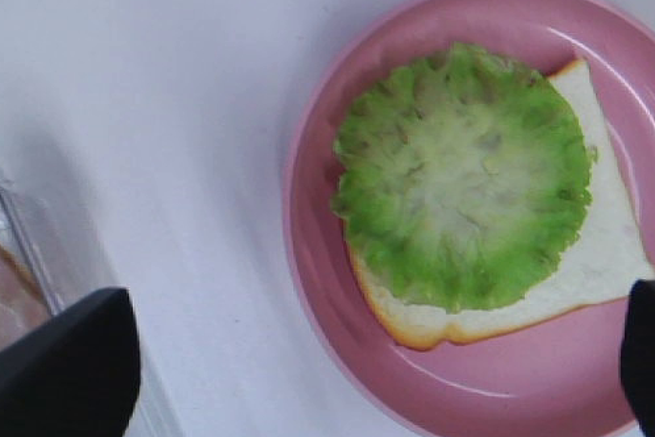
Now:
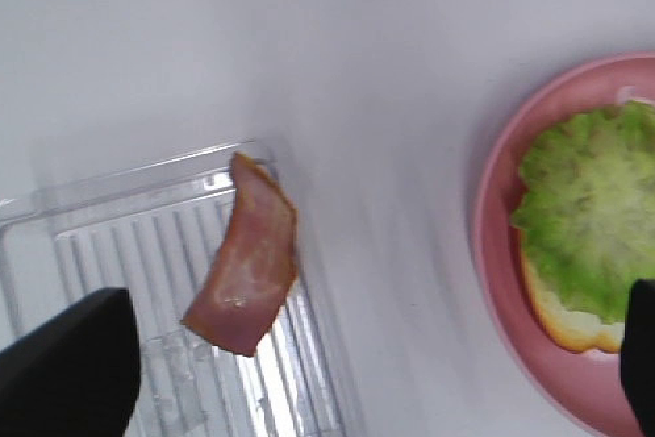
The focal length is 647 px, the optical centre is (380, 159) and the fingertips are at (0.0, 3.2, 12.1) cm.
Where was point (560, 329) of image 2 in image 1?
[402, 327]
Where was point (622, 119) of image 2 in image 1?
[450, 67]
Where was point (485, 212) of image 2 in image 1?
[306, 200]
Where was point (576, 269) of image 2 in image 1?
[412, 253]
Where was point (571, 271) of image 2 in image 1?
[406, 257]
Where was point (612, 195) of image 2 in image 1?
[447, 160]
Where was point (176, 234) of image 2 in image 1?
out of view
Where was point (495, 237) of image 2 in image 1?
[323, 228]
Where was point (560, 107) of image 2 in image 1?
[385, 59]
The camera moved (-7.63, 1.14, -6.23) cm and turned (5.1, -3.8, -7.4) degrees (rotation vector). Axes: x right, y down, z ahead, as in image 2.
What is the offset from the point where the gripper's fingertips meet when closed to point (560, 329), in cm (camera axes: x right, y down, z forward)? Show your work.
In image 1: (402, 327)
Lens distortion: small
Without the rotation = (402, 327) rotated by (-5.1, 3.8, 7.4) degrees = (420, 395)
Shift in x = 420 - 560 = -140 px
Pixels from centre = 420 - 380 = 40 px
Depth = (focal length * move right - pixels from centre * move ahead) / shift = (647 * (-7.63) - 40 * (-6.23)) / (-140) = (-4936.61 - (-249.2)) / (-140) = -4687.41 / (-140) = 33.5 cm
Right of the camera = (x - centre x) * depth / focal length = (560 - 380) * 33.5 / 647 = 9.3 cm
Down from the camera = (y - centre y) * depth / focal length = (329 - 159) * 33.5 / 647 = 8.8 cm
From the fingertips = (right, down, depth) - fingertips = (9.3, 8.8, 33.5) - (0.0, 3.2, 12.1) = (9.3, 5.6, 21.4) cm
Would the fingertips close on that exact spot? no
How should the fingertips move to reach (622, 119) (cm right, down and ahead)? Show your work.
In image 1: (450, 67)
Lens distortion: small
Without the rotation = (450, 67) rotated by (-5.1, 3.8, 7.4) degrees = (501, 137)
Shift in x = 501 - 622 = -121 px
Pixels from centre = 501 - 380 = 121 px
Depth = (focal length * move right - pixels from centre * move ahead) / shift = (647 * (-7.63) - 121 * (-6.23)) / (-121) = (-4936.61 - (-753.83)) / (-121) = -4182.78 / (-121) = 34.6 cm
Right of the camera = (x - centre x) * depth / focal length = (622 - 380) * 34.6 / 647 = 12.9 cm
Down from the camera = (y - centre y) * depth / focal length = (119 - 159) * 34.6 / 647 = -2.1 cm
From the fingertips = (right, down, depth) - fingertips = (12.9, -2.1, 34.6) - (0.0, 3.2, 12.1) = (12.9, -5.3, 22.5) cm
Would the fingertips close on that exact spot? no
